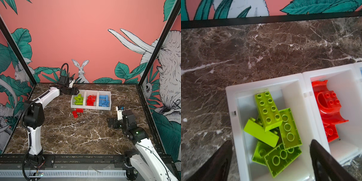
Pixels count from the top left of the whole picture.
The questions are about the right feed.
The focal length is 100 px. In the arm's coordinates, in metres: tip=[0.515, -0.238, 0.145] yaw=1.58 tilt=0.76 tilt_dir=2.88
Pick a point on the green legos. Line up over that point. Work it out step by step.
Green legos: at (269, 115)
Spot straight below the gripper: (256, 132)
Error right in the picture ≈ 0.020 m
Error up in the picture ≈ 0.026 m
Picture right, in the arm's axes = (cos(yaw), sin(yaw)) = (cos(1.58), sin(1.58)) = (-0.009, 1.000)
Picture up, in the arm's axes = (-sin(yaw), cos(yaw)) = (-1.000, -0.009)
Move = error right × picture right + error up × picture up = 0.020 × (-0.009, 1.000) + 0.026 × (-1.000, -0.009) = (-0.026, 0.020) m
Target = tip + move = (0.515, -0.238) + (-0.026, 0.020) = (0.489, -0.218) m
Distance to move = √((-0.026)² + 0.020²) = 0.033 m
Already lined up (within 0.02 m)? 0.033 ≥ 0.02, so no
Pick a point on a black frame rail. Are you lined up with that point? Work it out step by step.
Black frame rail: at (253, 22)
Spot straight below the gripper: (256, 132)
Error right in the picture ≈ -0.009 m
Error up in the picture ≈ 0.253 m
Picture right, in the arm's axes = (cos(yaw), sin(yaw)) = (cos(1.58), sin(1.58)) = (-0.009, 1.000)
Picture up, in the arm's axes = (-sin(yaw), cos(yaw)) = (-1.000, -0.009)
Move = error right × picture right + error up × picture up = -0.009 × (-0.009, 1.000) + 0.253 × (-1.000, -0.009) = (-0.253, -0.011) m
Target = tip + move = (0.515, -0.238) + (-0.253, -0.011) = (0.262, -0.249) m
Distance to move = √((-0.253)² + (-0.011)²) = 0.253 m
Lined up (within 0.02 m)? 0.253 ≥ 0.02, so no
